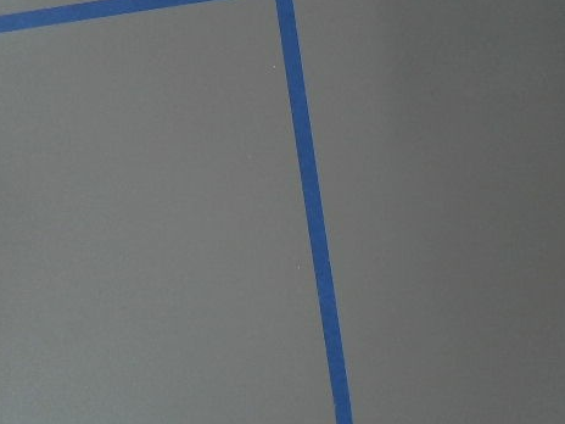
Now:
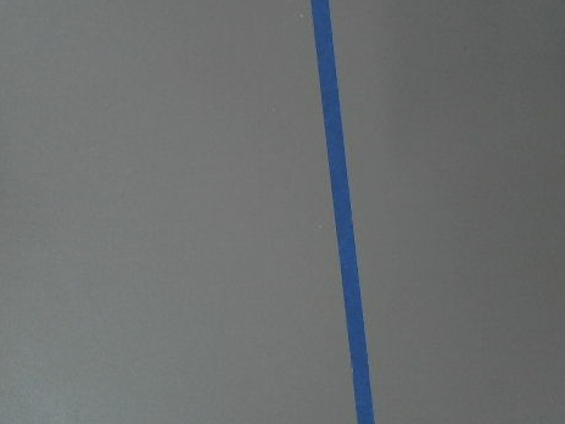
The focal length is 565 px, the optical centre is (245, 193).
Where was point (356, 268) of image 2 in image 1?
[335, 307]
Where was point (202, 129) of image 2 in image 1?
[182, 177]
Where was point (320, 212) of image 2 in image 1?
[299, 253]
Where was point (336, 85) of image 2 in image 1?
[310, 131]
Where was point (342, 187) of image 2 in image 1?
[319, 228]
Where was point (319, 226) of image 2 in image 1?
[298, 266]
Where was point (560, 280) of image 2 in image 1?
[534, 313]
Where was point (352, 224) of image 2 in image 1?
[330, 264]
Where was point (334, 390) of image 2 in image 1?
out of view
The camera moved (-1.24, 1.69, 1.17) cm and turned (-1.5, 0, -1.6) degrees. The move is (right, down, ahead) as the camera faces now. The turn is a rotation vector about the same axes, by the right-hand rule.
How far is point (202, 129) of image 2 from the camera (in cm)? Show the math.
Match in image 1: (182, 177)
Lens distortion: small
With the camera's turn undone = (182, 177) rotated by (1.5, 0, 1.6) degrees = (183, 160)
Parallax in y = 160 − 129 = 31 px
Pixels from centre = 160 − 193 = -33 px
Depth = (focal length × move down − pixels from centre × move ahead) / parallax = (565 × 1.69 − (-33) × 1.17) / 31 = (954.85 − (-38.61)) / 31 = 993.46 / 31 = 32.0 cm
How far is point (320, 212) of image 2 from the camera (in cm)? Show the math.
Match in image 1: (299, 253)
Lens distortion: small
With the camera's turn undone = (299, 253) rotated by (1.5, 0, 1.6) degrees = (297, 240)
Parallax in y = 240 − 212 = 28 px
Pixels from centre = 240 − 193 = 47 px
Depth = (focal length × move down − pixels from centre × move ahead) / parallax = (565 × 1.69 − 47 × 1.17) / 28 = (954.85 − 54.99) / 28 = 899.86 / 28 = 32.1 cm
